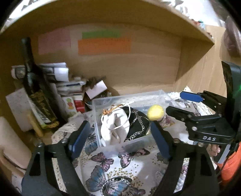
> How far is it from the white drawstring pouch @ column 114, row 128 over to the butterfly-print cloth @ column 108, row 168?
4.0 inches
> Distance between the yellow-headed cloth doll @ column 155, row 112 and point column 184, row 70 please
15.0 inches
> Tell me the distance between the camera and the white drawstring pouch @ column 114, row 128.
7.0 inches
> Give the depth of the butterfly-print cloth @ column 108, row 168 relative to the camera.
6.3 inches
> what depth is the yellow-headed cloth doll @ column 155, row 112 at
8.8 inches
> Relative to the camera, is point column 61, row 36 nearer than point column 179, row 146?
no
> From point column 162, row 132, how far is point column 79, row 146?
3.4 inches
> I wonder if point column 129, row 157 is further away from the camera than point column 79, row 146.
yes
